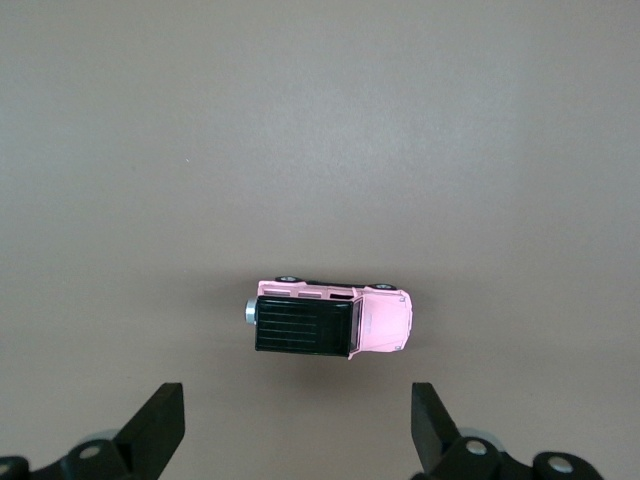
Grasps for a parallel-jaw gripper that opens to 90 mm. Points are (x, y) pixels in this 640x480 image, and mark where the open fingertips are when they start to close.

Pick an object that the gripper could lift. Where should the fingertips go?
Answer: [[322, 264], [324, 365]]

